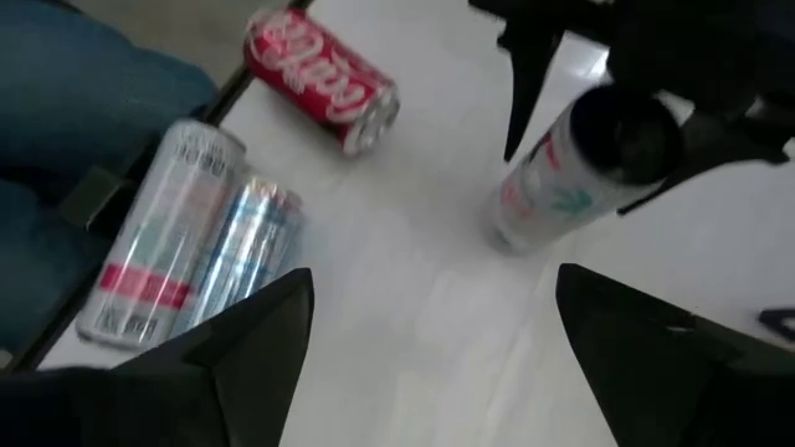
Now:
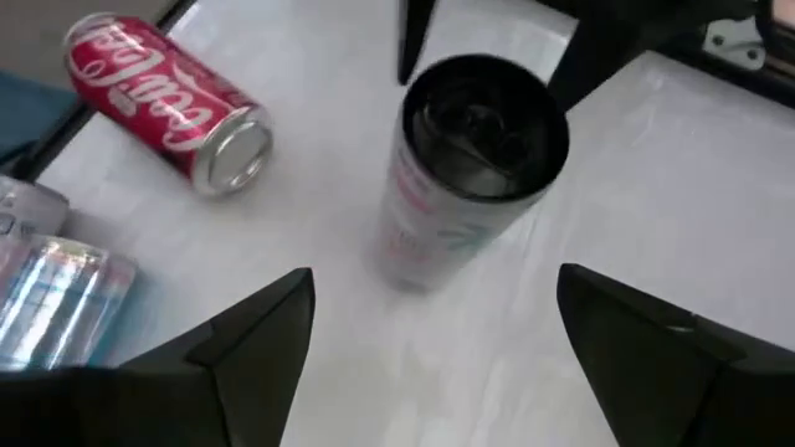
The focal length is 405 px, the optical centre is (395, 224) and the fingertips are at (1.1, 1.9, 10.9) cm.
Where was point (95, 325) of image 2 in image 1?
[280, 243]
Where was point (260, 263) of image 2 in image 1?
[385, 214]
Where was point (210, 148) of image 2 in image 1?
[362, 119]
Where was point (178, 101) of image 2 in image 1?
[337, 81]
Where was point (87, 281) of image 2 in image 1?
[275, 210]
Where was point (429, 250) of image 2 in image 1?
[536, 208]
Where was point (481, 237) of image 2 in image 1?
[583, 208]
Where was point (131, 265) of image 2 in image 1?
[300, 202]
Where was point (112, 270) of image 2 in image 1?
[290, 204]
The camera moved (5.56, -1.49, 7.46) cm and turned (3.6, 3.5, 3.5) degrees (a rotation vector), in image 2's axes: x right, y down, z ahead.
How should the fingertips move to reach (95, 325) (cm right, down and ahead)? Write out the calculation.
Match in image 1: (280, 243)
Lens distortion: small
Corrected for the turn = (280, 243) rotated by (-3.6, -3.5, -3.5) degrees = (254, 277)
Shift in x = 254 - 95 = 159 px
Pixels from centre = 254 - 395 = -141 px
Depth = (focal length * move right - pixels from centre * move ahead) / shift = (405 * 5.56 - (-141) * 7.46) / 159 = (2251.8 - (-1051.86)) / 159 = 3303.66 / 159 = 20.8 cm
Right of the camera ≈ -15.7 cm
Down from the camera ≈ 5.3 cm
Offset = (right, down, depth) - fingertips = (-15.7, 5.3, 20.8) - (1.1, 1.9, 10.9) = (-16.8, 3.4, 9.9) cm
Between the fingers? no
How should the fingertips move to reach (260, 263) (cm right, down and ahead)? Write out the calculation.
Match in image 1: (385, 214)
Lens distortion: small
Corrected for the turn = (385, 214) rotated by (-3.6, -3.5, -3.5) degrees = (360, 241)
Shift in x = 360 - 260 = 100 px
Pixels from centre = 360 - 395 = -35 px
Depth = (focal length * move right - pixels from centre * move ahead) / shift = (405 * 5.56 - (-35) * 7.46) / 100 = (2251.8 - (-261.1)) / 100 = 2512.9 / 100 = 25.1 cm
Right of the camera = (x - centre x) * depth / focal length = (260 - 395) * 25.1 / 405 = -8.4 cm
Down from the camera = (y - centre y) * depth / focal length = (263 - 224) * 25.1 / 405 = 2.4 cm
Offset = (right, down, depth) - fingertips = (-8.4, 2.4, 25.1) - (1.1, 1.9, 10.9) = (-9.5, 0.5, 14.2) cm
Between the fingers? no
